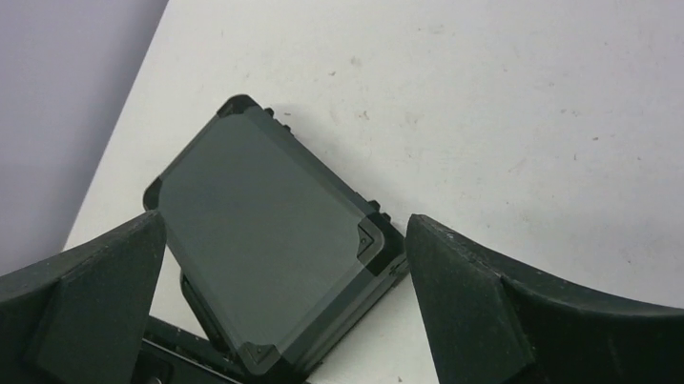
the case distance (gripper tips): 11.9 inches
